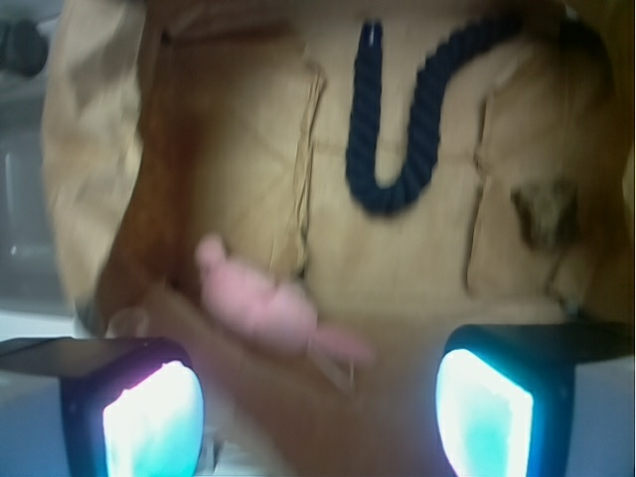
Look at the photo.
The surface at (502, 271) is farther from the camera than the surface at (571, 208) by 3 cm.
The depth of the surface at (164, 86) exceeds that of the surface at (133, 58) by 9 cm.
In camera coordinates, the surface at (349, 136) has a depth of 19 cm.
